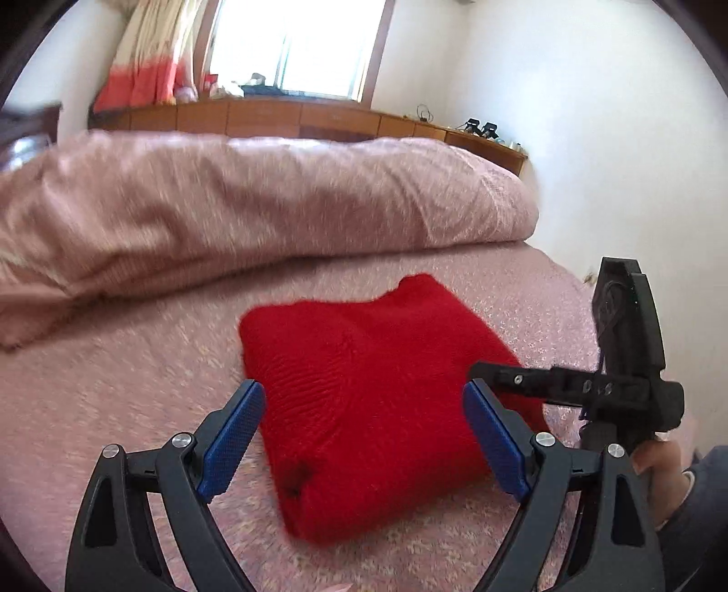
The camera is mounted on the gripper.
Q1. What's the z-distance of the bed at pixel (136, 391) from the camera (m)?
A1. 0.193 meters.

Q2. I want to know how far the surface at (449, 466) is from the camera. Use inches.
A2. 5.7 inches.

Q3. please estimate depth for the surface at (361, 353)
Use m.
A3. 0.199 meters.

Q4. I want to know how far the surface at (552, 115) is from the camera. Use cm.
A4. 122.3 centimeters.

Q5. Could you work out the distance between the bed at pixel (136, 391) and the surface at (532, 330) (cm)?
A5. 51.8 centimeters.

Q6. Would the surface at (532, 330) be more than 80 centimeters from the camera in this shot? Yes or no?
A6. No.

